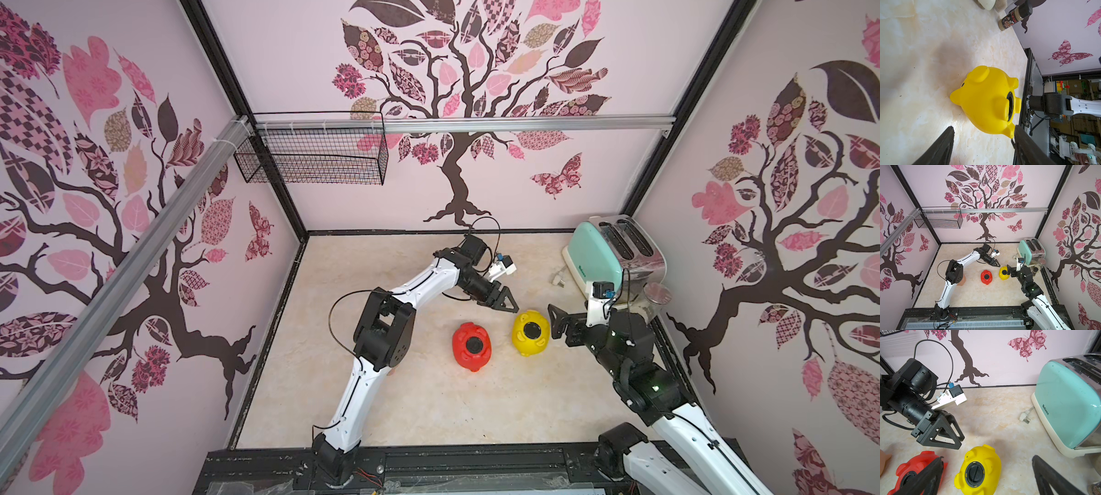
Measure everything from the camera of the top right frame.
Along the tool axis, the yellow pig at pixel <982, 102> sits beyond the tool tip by 42 mm.
